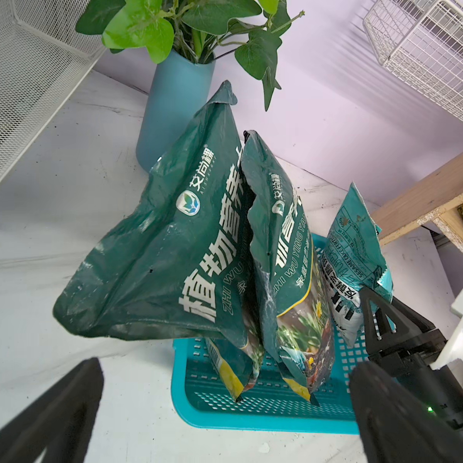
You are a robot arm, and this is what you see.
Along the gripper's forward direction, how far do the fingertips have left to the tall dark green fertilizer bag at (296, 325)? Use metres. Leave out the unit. 0.116
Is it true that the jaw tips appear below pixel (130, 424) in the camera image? No.
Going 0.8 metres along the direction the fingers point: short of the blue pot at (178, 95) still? No.
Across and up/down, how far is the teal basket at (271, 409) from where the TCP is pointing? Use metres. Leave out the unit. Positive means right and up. [0.045, -0.227]
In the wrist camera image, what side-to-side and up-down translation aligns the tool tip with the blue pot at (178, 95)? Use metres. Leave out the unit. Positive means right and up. [-0.075, 0.079]
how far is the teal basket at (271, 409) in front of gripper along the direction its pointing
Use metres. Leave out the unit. 0.120
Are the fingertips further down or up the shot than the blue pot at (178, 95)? Down.
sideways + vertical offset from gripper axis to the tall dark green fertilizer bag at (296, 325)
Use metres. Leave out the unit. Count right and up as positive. [0.060, -0.098]
